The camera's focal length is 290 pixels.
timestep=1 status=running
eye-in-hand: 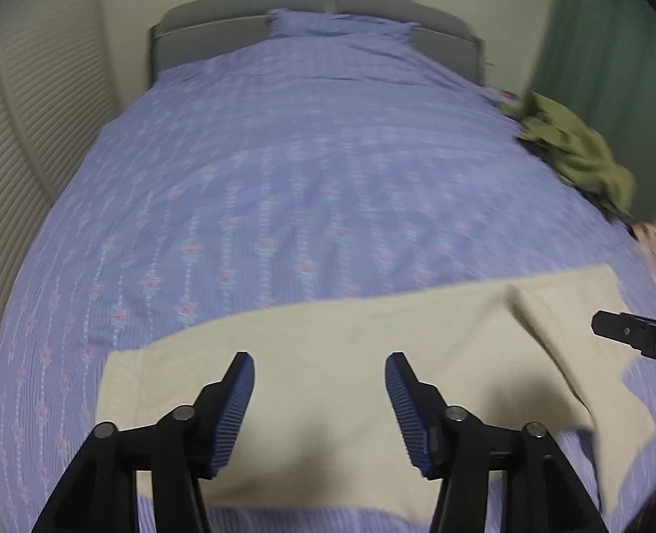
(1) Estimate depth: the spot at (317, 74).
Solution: 0.854m.
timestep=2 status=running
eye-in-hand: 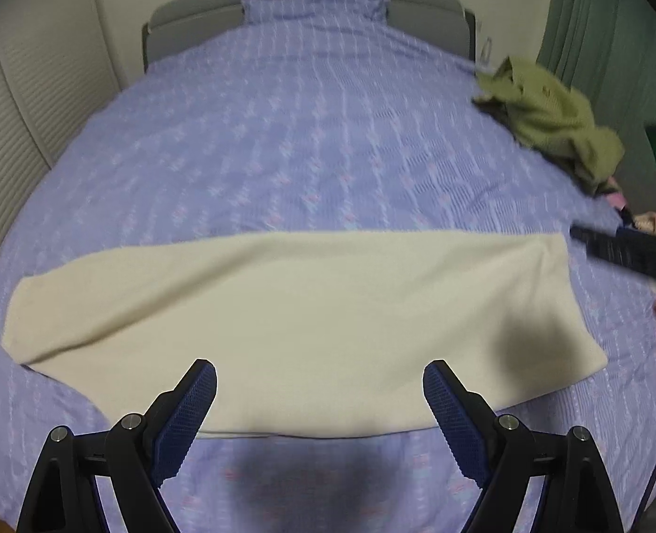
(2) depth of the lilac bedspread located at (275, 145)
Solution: 0.482m.
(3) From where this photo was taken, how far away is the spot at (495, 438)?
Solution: 0.060m.
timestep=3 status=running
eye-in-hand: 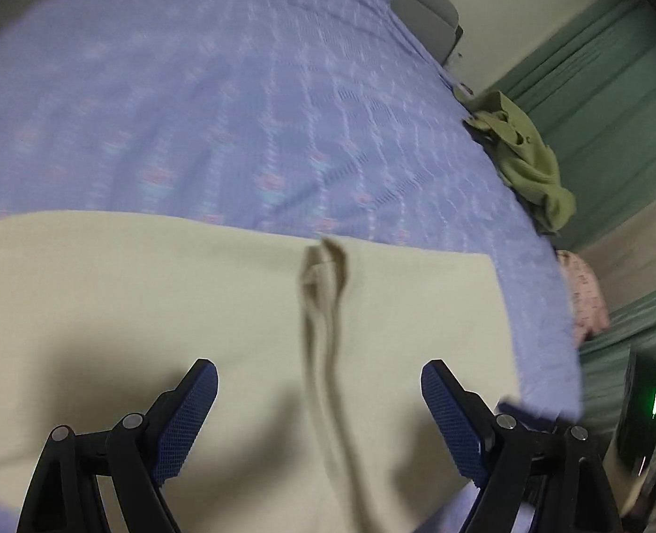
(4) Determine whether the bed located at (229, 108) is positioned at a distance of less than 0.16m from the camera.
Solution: No.
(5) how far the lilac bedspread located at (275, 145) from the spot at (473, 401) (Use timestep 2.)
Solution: 0.504m.
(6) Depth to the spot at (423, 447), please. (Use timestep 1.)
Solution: 0.065m.
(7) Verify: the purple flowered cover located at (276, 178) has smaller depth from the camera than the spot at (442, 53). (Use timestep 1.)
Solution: Yes.
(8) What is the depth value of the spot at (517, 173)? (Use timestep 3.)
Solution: 0.728m.
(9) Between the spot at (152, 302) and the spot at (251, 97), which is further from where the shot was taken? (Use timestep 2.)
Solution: The spot at (251, 97).
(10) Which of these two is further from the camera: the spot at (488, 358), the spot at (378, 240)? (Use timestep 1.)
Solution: The spot at (378, 240).
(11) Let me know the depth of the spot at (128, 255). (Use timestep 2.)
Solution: 0.353m.
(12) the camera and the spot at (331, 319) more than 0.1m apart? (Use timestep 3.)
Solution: Yes.
